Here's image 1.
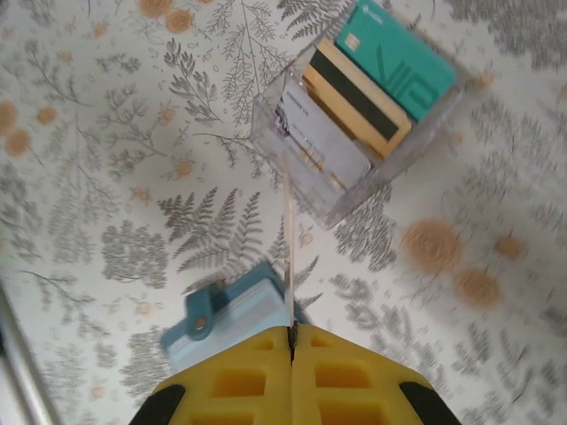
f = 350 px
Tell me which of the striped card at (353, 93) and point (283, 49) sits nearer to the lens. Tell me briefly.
The striped card at (353, 93).
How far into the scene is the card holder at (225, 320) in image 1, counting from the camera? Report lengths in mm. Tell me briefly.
Roughly 256 mm.
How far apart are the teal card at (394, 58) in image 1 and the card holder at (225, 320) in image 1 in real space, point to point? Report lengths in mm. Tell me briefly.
Somewhere around 218 mm.
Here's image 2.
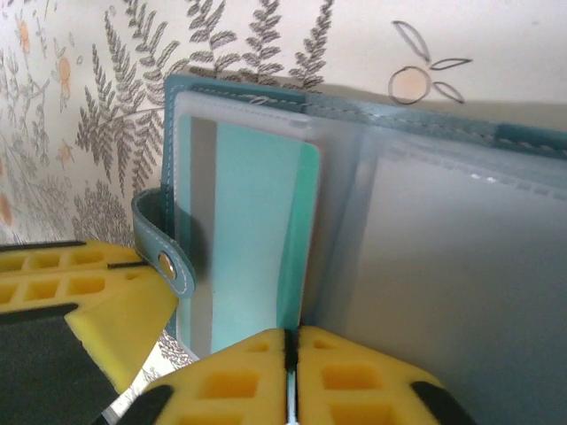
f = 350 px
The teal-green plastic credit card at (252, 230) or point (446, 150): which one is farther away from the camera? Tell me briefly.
The teal-green plastic credit card at (252, 230), by depth.
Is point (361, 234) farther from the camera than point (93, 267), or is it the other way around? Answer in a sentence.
Point (93, 267) is further away.
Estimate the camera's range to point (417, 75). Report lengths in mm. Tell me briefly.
Approximately 71 mm.
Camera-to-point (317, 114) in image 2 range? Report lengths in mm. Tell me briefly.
Approximately 78 mm.
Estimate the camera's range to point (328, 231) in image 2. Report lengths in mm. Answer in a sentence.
It's roughly 82 mm from the lens.
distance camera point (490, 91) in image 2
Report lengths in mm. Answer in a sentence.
Its depth is about 64 mm.
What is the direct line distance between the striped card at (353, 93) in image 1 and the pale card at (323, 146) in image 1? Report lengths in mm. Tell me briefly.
Best guess: 41 mm.
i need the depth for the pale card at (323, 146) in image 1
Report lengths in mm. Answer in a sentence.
I'd say 244 mm.
